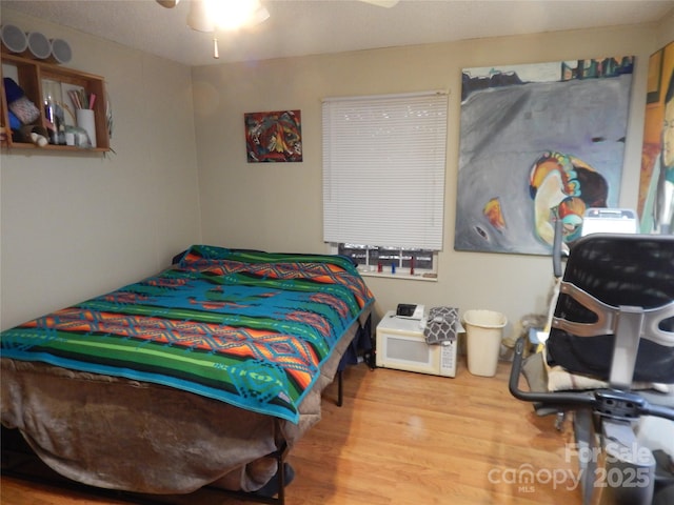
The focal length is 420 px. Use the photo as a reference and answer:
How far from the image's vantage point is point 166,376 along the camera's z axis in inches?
67.4

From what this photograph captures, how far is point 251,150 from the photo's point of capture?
12.0 ft

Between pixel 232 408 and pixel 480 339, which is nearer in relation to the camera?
pixel 232 408

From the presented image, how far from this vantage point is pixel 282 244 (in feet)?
12.3

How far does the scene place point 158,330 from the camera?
2.04 metres

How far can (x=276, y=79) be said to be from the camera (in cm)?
348

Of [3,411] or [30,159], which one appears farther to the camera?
[30,159]

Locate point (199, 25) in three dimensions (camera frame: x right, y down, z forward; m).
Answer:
(-0.57, -0.94, 1.74)

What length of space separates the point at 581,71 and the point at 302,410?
109 inches

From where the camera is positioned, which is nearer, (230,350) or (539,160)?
(230,350)

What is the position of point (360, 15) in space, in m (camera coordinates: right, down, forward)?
(0.14, -1.42, 2.51)

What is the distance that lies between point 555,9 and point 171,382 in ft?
9.41

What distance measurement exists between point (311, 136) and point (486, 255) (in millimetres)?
1696

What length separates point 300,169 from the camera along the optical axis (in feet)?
11.7

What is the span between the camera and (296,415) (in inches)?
64.2

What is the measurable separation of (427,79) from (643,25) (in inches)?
53.5

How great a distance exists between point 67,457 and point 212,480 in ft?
2.37

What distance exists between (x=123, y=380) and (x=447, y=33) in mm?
2824

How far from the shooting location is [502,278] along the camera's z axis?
126 inches

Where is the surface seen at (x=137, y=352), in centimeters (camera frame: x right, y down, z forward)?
(-87, 44, 182)

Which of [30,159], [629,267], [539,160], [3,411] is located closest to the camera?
[629,267]

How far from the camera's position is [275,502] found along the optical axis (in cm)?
184

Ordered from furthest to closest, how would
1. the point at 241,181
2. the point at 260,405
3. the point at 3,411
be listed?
1. the point at 241,181
2. the point at 3,411
3. the point at 260,405
